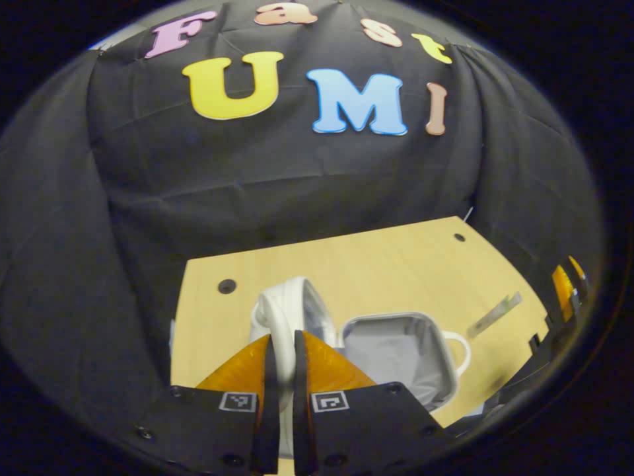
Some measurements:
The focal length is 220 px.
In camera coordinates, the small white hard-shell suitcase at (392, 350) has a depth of 0.444 meters.
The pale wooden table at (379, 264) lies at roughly 0.732 meters from the camera.
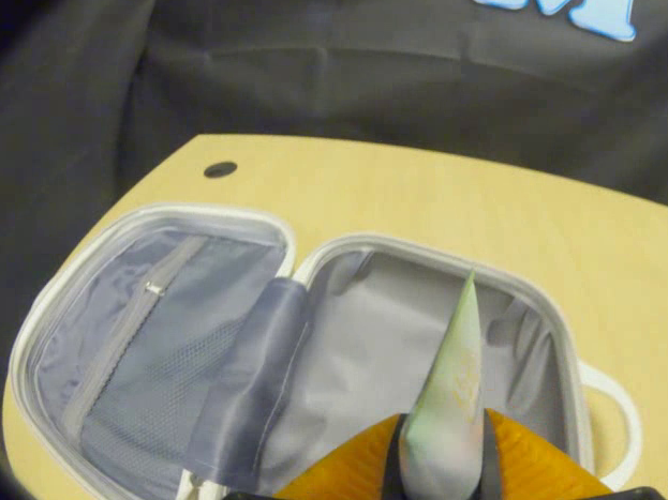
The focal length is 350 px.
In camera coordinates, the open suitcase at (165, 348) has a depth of 0.276 meters.
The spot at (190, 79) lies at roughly 0.895 meters from the camera.
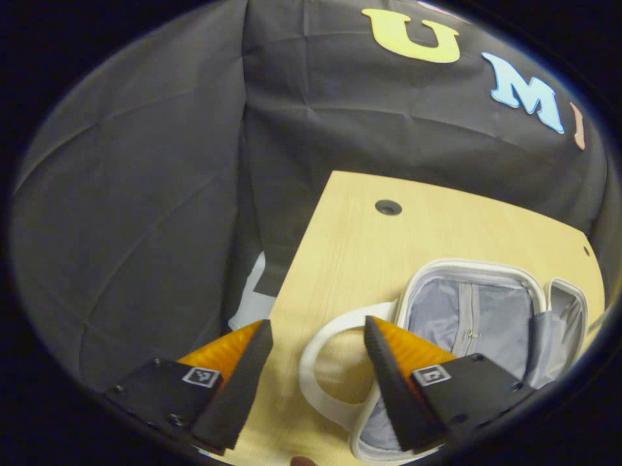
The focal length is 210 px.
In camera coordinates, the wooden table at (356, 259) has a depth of 0.371 meters.
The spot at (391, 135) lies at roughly 0.639 meters from the camera.
